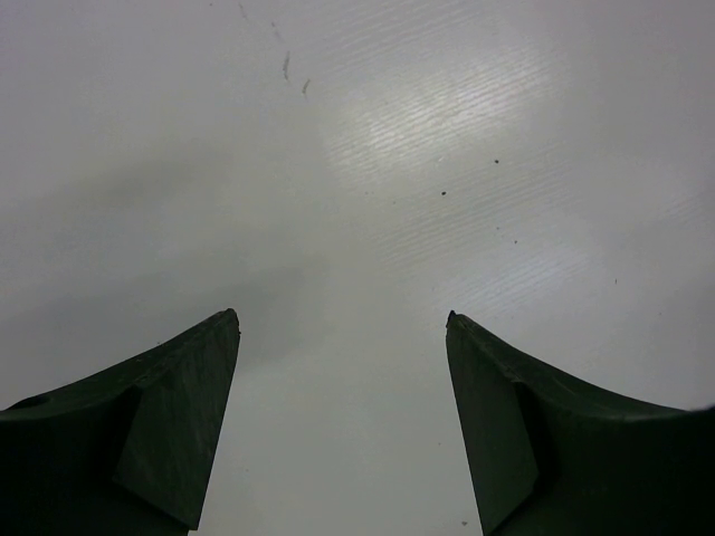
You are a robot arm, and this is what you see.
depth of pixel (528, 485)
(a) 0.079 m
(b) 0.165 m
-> (a) 0.079 m
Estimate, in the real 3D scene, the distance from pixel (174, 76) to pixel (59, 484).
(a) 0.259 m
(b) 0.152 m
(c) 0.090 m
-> (a) 0.259 m
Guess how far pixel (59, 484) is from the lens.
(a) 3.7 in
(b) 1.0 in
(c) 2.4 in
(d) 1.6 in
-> (c) 2.4 in
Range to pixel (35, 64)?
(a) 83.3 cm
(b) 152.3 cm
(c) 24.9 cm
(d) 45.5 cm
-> (c) 24.9 cm
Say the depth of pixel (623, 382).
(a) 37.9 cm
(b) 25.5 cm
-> (a) 37.9 cm
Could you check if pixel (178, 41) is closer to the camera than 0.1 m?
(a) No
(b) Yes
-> (a) No
